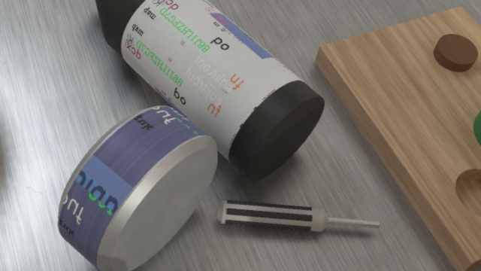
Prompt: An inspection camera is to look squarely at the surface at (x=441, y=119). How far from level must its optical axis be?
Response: Roughly 90°

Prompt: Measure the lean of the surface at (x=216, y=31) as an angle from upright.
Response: Roughly 84°

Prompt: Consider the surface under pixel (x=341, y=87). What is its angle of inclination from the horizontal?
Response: Roughly 90°

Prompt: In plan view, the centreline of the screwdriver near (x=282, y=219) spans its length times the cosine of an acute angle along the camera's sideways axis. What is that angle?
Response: Roughly 2°

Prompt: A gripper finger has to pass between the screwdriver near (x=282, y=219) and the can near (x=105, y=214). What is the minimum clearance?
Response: Roughly 1.1 cm

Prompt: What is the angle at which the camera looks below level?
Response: Roughly 55°

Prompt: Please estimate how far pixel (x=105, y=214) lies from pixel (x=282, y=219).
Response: Roughly 11.3 cm

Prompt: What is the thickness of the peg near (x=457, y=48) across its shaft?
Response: Roughly 2.9 cm

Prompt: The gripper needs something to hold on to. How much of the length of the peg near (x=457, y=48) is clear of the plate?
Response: Roughly 0.8 cm

